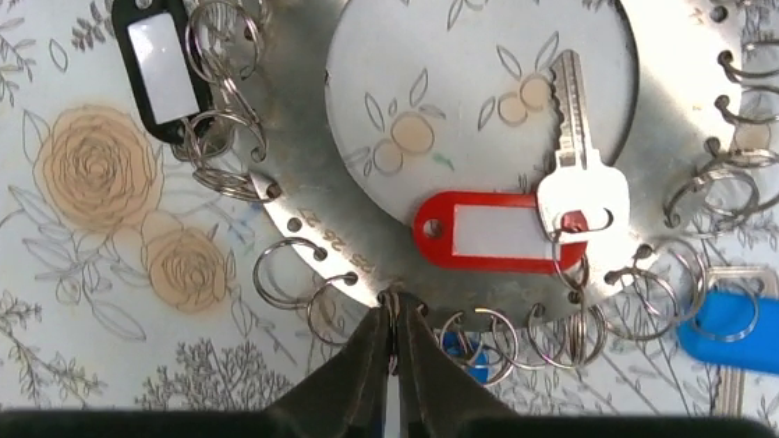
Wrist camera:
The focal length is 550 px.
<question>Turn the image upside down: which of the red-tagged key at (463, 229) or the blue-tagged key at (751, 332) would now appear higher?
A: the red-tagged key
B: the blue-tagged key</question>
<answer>B</answer>
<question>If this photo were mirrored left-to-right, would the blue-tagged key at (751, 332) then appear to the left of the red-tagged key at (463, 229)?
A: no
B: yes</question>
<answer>B</answer>
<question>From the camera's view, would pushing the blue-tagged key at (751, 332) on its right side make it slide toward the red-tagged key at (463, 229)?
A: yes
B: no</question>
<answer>A</answer>
